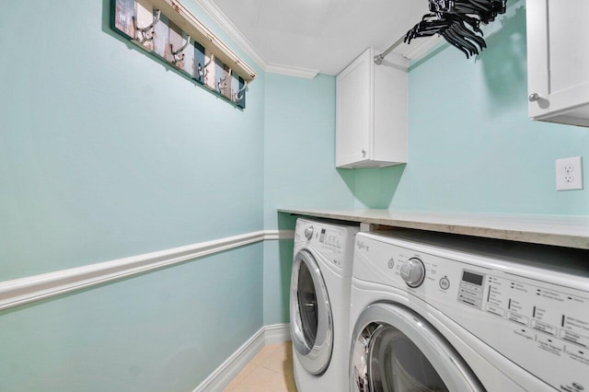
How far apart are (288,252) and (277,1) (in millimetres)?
1682

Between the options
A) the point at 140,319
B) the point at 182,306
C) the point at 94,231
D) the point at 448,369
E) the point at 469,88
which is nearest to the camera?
the point at 448,369

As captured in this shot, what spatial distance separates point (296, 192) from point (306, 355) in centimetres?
118

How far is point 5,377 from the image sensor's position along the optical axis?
2.13 feet

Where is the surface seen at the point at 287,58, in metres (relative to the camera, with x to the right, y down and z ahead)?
(-0.05, -1.07, 1.93)

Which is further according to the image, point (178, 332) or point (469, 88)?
point (469, 88)

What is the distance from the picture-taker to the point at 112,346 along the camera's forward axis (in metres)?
0.89

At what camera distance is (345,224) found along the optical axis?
1.22 m

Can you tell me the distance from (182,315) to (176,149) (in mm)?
796

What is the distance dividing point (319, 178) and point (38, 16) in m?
1.78

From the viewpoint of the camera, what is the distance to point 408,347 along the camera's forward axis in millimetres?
700

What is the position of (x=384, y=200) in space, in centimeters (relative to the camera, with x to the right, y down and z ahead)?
(75, 3, 208)

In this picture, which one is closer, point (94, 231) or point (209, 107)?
point (94, 231)

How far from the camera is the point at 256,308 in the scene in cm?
185

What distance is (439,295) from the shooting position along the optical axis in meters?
0.55

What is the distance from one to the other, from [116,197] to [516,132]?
1765 mm

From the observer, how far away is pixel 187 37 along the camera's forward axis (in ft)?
4.03

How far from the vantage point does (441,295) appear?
542 mm

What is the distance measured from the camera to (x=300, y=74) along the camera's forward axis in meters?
2.11

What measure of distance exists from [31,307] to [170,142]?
0.74 metres

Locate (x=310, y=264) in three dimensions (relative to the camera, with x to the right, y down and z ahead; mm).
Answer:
(80, 340, 1229)

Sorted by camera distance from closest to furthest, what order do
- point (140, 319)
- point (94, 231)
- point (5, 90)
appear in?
point (5, 90) < point (94, 231) < point (140, 319)

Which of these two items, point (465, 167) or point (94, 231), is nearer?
point (94, 231)
